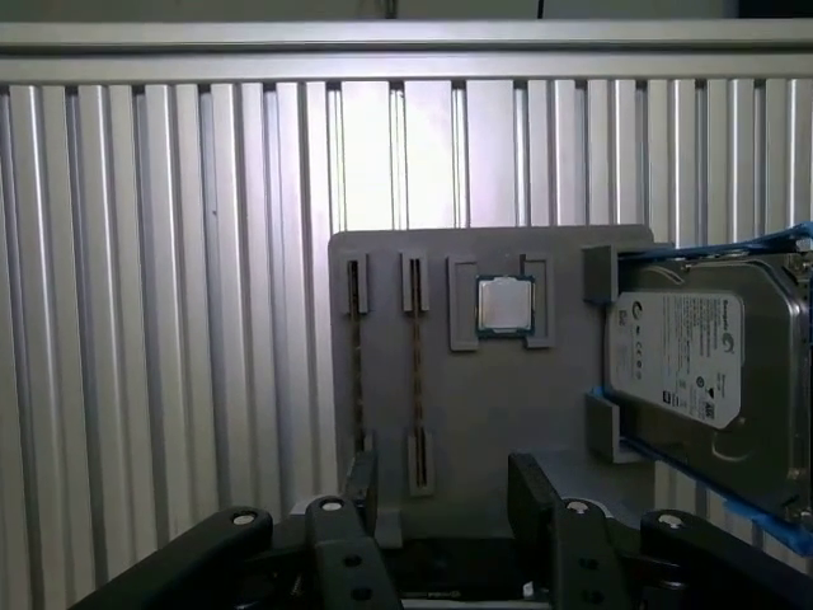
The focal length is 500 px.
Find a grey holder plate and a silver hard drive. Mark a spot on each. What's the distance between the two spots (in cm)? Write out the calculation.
Grey holder plate: at (489, 420), depth ≈ 31.6 cm
Silver hard drive: at (694, 362), depth ≈ 22.8 cm
Gap across the image ≈ 9.1 cm
Depth gap = 31.6 − 22.8 = 8.8 cm
Distance = √(gap across the image² + depth gap²) = √(9.1² + 8.8²) = 12.7 cm
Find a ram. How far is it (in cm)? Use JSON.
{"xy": [417, 370], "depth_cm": 31.1}
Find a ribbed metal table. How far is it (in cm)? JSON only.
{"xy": [165, 318], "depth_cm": 31.1}
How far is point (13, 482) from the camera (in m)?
0.312
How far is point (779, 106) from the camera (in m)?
0.324
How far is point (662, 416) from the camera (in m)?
0.254
